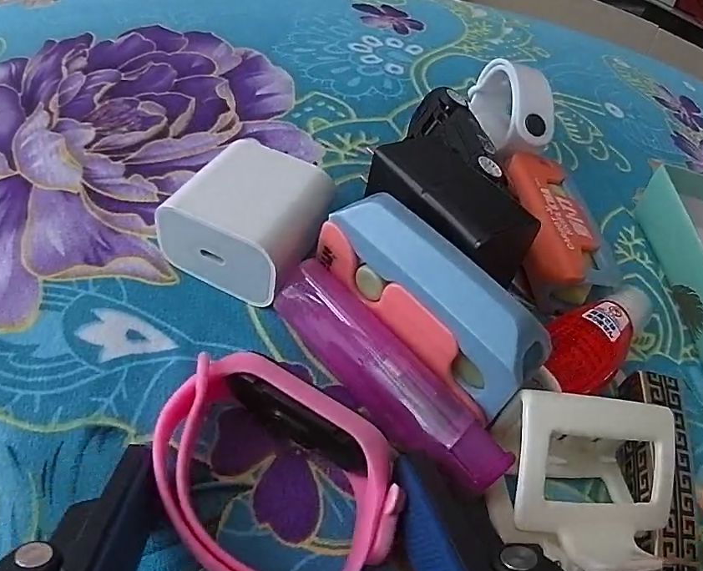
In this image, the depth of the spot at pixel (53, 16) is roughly 26.9 cm.
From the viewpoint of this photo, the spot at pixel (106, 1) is 28.8 cm away.
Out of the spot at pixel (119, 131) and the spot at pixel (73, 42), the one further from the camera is the spot at pixel (73, 42).
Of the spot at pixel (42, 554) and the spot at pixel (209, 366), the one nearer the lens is the spot at pixel (42, 554).
